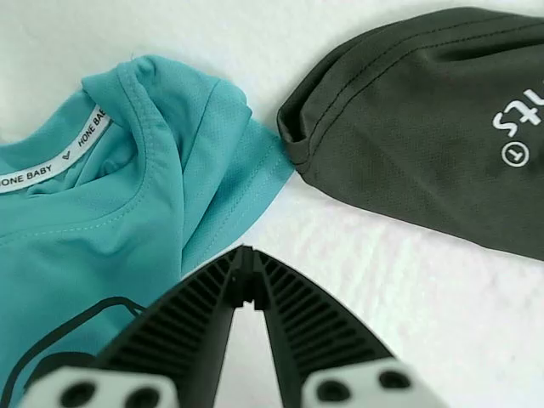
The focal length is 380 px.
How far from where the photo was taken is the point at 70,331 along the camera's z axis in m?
0.179

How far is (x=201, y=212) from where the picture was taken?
18.8 centimetres

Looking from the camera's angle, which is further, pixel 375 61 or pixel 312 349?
pixel 375 61

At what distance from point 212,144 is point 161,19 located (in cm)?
6.7

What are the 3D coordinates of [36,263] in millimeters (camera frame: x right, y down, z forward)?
(-106, 27, 174)

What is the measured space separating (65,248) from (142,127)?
0.068 m

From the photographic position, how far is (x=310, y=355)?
85 mm

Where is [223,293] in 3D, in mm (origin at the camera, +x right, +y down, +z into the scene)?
(-13, 25, 107)

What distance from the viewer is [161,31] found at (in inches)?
7.32

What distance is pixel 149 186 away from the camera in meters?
0.185

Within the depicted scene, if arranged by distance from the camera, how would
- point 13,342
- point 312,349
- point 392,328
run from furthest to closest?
point 392,328, point 13,342, point 312,349

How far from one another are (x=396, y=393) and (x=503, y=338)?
0.183 m

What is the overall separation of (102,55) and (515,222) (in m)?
0.222

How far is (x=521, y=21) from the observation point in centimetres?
17.1

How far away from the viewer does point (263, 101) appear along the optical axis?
0.627ft

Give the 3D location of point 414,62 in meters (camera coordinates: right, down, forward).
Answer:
(0.066, -0.065, 0.177)

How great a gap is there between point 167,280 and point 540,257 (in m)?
0.191

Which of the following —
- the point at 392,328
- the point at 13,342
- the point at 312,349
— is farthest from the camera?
the point at 392,328

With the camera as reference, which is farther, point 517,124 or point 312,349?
point 517,124

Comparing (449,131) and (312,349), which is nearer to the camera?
(312,349)

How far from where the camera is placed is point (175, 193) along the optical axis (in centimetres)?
18.1

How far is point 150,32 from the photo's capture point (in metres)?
0.186

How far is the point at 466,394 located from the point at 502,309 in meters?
0.058
